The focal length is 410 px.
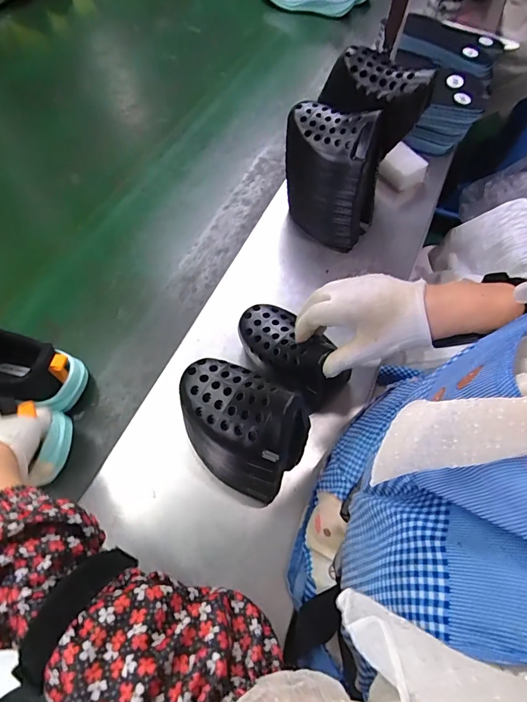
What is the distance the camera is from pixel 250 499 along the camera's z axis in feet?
1.396

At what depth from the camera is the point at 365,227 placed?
2.045ft

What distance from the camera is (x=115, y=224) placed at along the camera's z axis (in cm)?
64.7

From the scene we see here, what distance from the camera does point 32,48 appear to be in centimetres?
89.8

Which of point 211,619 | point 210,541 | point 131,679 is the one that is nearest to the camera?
point 131,679

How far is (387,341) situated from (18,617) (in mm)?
324

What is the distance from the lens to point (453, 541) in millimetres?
189

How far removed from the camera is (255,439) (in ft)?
1.197

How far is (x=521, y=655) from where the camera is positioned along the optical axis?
0.139 metres

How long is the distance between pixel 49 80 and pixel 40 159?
0.272m

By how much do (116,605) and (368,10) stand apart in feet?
4.137

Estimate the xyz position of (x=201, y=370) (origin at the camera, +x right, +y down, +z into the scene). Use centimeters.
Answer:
(-6.1, 1.9, 40.0)

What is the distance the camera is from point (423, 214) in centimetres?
67.0

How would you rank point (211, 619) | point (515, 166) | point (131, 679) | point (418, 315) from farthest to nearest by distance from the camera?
point (515, 166), point (418, 315), point (211, 619), point (131, 679)

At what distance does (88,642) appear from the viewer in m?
0.205

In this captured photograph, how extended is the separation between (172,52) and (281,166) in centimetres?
46.2

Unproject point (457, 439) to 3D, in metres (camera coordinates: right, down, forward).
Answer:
(0.085, 0.038, 0.179)

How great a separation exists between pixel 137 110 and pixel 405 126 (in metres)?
0.571

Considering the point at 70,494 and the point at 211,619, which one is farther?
the point at 70,494

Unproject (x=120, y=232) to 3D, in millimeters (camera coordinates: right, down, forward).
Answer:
(-223, -186, 641)

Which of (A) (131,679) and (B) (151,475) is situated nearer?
(A) (131,679)

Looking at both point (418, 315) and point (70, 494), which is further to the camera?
point (70, 494)

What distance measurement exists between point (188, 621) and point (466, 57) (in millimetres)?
963
